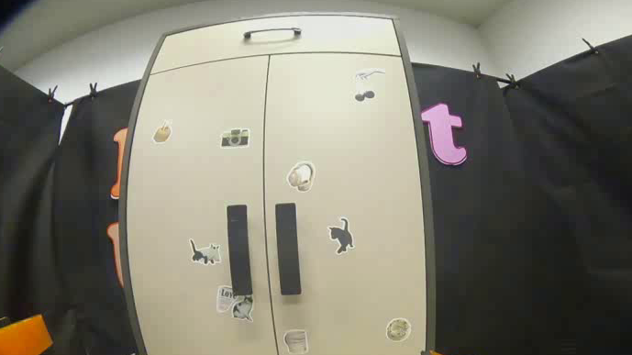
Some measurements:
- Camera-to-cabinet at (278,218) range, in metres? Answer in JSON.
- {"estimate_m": 0.427}
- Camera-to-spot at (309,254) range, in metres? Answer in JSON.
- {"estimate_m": 0.444}
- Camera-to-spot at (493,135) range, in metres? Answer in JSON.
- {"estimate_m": 1.078}
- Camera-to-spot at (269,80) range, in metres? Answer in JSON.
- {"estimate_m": 0.524}
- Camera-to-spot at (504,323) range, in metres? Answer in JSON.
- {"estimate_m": 0.863}
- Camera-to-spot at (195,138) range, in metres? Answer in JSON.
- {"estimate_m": 0.492}
